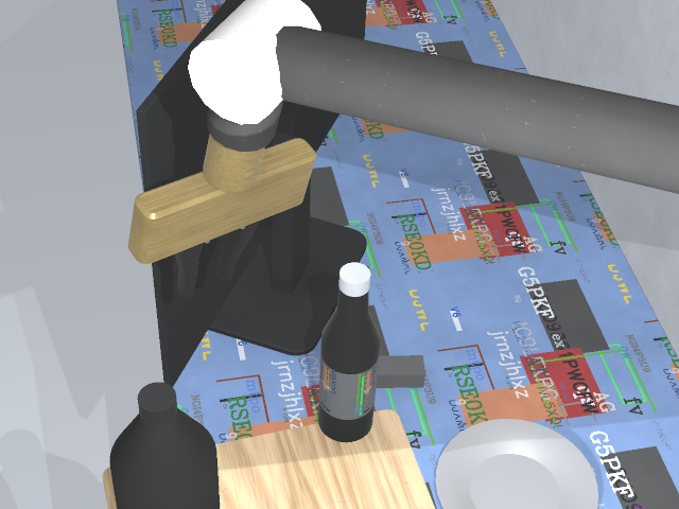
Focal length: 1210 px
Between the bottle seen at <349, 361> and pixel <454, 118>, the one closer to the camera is pixel <454, 118>.
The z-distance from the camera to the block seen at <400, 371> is 1.35 meters.
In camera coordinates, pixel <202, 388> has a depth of 1.35 meters.
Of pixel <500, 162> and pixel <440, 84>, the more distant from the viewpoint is pixel <500, 162>.
